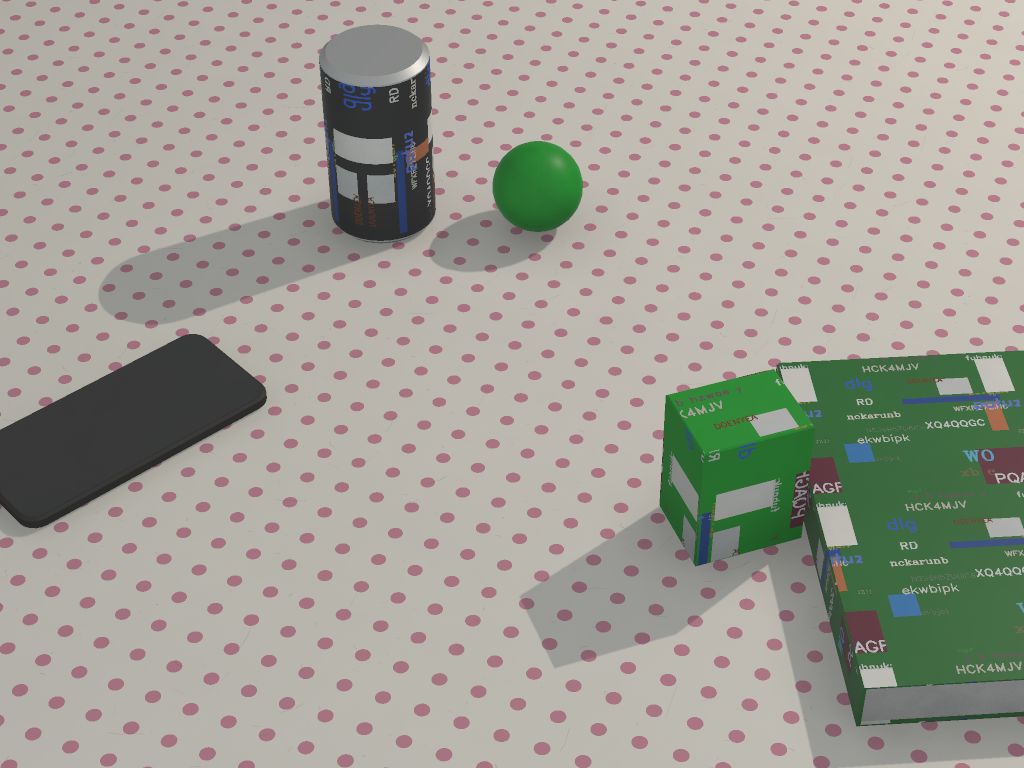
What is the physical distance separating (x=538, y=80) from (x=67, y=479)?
1.581 feet

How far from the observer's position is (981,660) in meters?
0.952

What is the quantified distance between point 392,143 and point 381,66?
4.8 centimetres

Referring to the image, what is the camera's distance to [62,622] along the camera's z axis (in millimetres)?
1012

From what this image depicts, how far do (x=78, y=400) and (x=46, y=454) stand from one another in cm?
4.6

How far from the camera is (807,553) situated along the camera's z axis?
3.427 ft

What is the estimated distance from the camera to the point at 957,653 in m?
0.955

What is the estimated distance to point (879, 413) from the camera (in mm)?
1085

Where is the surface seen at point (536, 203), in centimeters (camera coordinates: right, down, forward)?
(1.5, -11.0, 122.1)

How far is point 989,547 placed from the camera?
1.008m

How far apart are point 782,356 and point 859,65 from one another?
0.326m

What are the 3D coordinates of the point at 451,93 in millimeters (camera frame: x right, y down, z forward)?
(-42, -200, 1378)

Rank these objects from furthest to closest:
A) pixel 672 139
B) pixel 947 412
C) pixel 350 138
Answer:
pixel 672 139
pixel 350 138
pixel 947 412

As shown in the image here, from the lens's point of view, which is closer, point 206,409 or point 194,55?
point 206,409

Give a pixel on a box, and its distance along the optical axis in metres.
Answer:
(735, 466), 0.998 metres

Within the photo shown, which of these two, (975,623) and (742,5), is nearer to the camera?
(975,623)

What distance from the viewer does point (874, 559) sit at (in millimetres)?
1002

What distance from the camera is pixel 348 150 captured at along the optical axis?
3.951 feet

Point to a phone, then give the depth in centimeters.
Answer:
(120, 427), 111.0 centimeters
